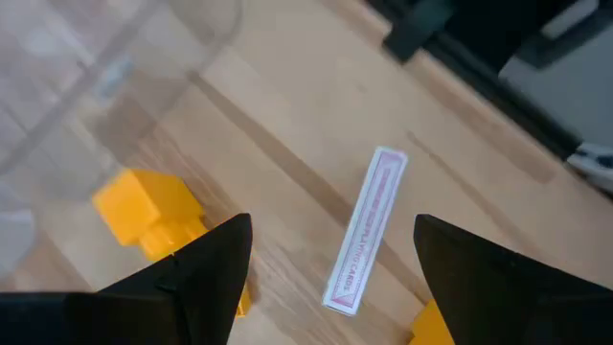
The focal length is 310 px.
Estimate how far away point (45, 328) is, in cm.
3.5
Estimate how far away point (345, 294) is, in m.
0.228
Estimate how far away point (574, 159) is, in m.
0.220
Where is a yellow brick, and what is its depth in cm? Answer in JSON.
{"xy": [148, 211], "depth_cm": 18.5}
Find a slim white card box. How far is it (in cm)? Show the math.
Location: (364, 230)
Edge pixels: (337, 311), (392, 149)
Span in the image = √((392 − 337)² + (311 − 149)²) = 171 px
Actual span ≈ 12.7 cm
Depth = focal length × actual span / span in the image = 310 × 12.7 / 171 = 23.0 cm
